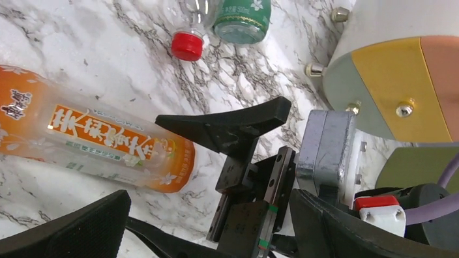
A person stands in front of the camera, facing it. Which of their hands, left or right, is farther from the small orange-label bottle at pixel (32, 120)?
Left.
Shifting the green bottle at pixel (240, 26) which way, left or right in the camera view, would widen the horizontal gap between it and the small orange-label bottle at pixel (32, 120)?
Right.
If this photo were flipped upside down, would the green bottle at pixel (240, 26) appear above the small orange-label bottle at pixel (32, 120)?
No.
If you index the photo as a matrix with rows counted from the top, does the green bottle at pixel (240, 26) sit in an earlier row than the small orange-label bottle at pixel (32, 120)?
Yes.
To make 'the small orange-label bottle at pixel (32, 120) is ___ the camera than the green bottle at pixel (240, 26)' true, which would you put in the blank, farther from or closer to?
Closer to.
